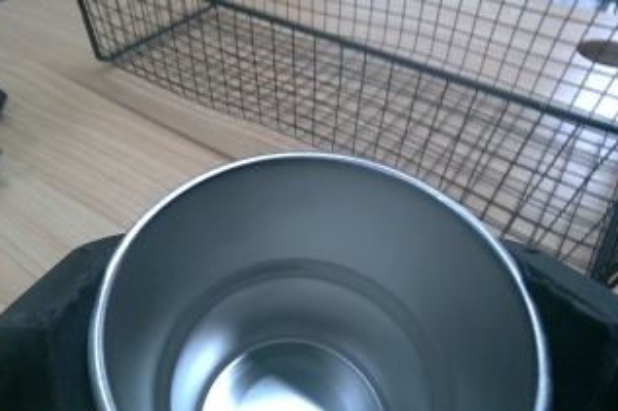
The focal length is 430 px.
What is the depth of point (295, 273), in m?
0.104
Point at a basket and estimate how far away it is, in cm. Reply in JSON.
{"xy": [503, 96], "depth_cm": 16.6}
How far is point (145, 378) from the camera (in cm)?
8.2
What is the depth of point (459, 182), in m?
0.245
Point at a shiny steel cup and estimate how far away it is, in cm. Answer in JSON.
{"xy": [318, 336], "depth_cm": 11.3}
